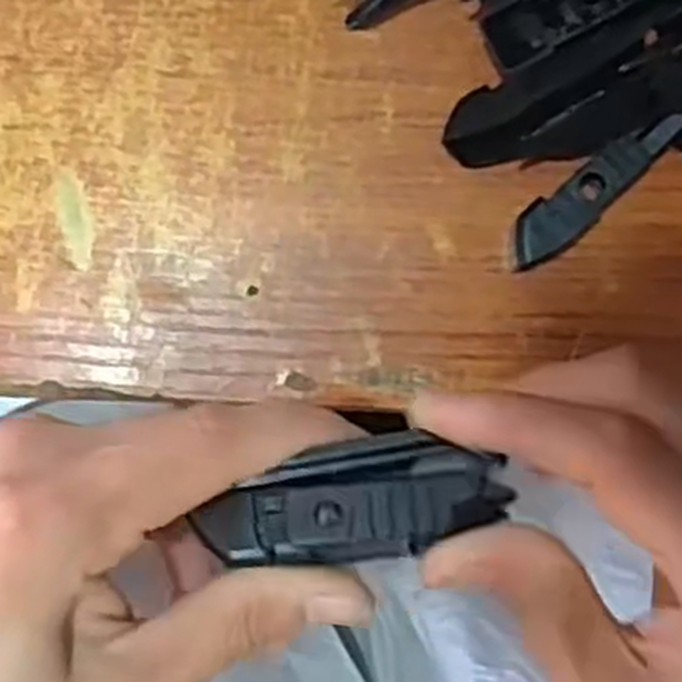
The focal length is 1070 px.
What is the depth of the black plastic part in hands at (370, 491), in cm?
22.2
